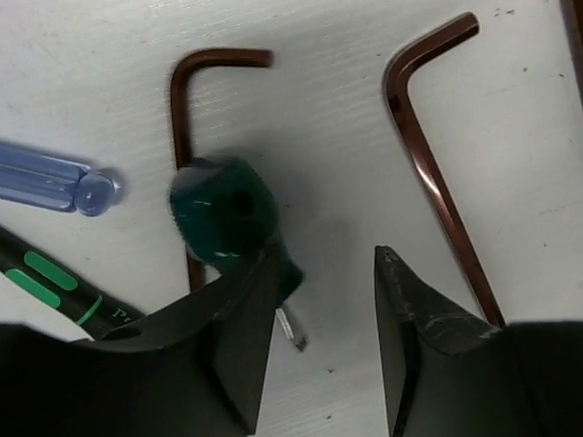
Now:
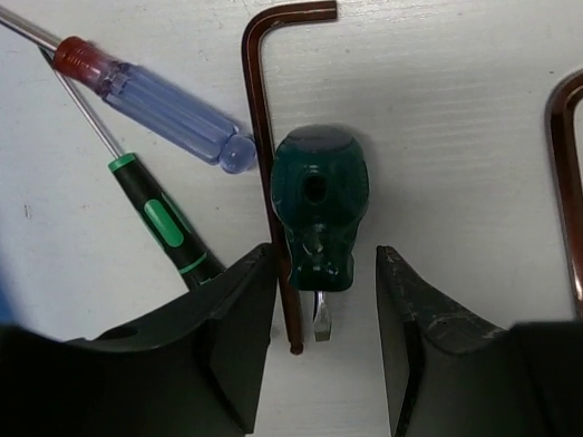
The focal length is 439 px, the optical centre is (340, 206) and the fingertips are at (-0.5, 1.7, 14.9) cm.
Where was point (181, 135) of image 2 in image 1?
[21, 192]
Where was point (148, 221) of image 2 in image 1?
[34, 272]
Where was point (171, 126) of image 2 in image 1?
[6, 185]
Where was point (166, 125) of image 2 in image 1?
[1, 185]
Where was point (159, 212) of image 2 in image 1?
[41, 263]
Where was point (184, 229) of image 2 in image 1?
[73, 275]
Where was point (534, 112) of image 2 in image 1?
[373, 95]
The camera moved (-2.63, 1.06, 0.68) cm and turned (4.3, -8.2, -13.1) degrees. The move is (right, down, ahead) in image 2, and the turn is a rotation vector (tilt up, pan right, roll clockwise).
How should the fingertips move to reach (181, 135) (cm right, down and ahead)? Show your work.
In image 1: (21, 192)
Lens distortion: small
Without the rotation = (21, 192) rotated by (-4.3, 8.2, 13.1) degrees = (116, 166)
Disparity in x = 116 - 181 = -65 px
Pixels from centre = 116 - 340 = -224 px
Depth = (focal length · move right - pixels from centre · move ahead) / disparity = (439 · (-2.63) - (-224) · 0.68) / (-65) = (-1154.57 - (-152.32)) / (-65) = -1002.25 / (-65) = 15.4 cm
Right of the camera = (x - centre x) · depth / focal length = (181 - 340) · 15.4 / 439 = -5.6 cm
Down from the camera = (y - centre y) · depth / focal length = (135 - 206) · 15.4 / 439 = -2.5 cm
From the fingertips = (right, down, depth) - fingertips = (-5.6, -2.5, 15.4) - (-0.5, 1.7, 14.9) = (-5.1, -4.2, 0.5) cm
If I closed now, would that point be between the fingertips? no
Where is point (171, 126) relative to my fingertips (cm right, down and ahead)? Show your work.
In image 1: (6, 185)
Lens distortion: small
Without the rotation = (6, 185) rotated by (-4.3, 8.2, 13.1) degrees = (106, 157)
Disparity in x = 106 - 171 = -65 px
Pixels from centre = 106 - 340 = -234 px
Depth = (focal length · move right - pixels from centre · move ahead) / disparity = (439 · (-2.63) - (-234) · 0.68) / (-65) = (-1154.57 - (-159.12)) / (-65) = -995.45 / (-65) = 15.3 cm
Right of the camera = (x - centre x) · depth / focal length = (171 - 340) · 15.3 / 439 = -5.9 cm
Down from the camera = (y - centre y) · depth / focal length = (126 - 206) · 15.3 / 439 = -2.8 cm
From the fingertips = (right, down, depth) - fingertips = (-5.9, -2.8, 15.3) - (-0.5, 1.7, 14.9) = (-5.4, -4.5, 0.4) cm
If I closed now, would that point be between the fingertips? no
